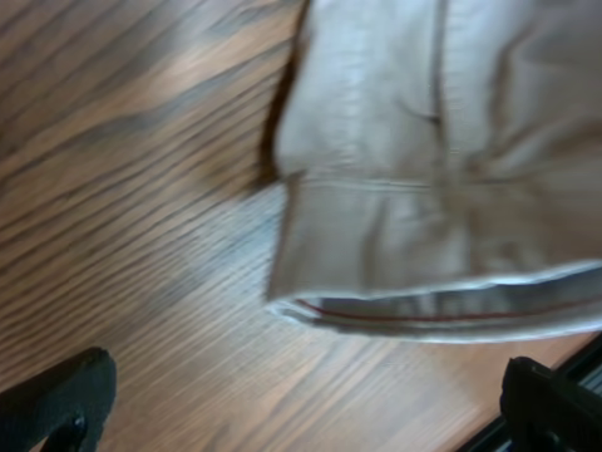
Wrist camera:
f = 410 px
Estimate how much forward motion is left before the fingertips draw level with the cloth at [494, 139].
0.108 metres
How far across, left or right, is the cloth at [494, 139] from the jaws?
right: 0.081 metres
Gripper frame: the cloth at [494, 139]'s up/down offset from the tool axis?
up: 0.028 metres
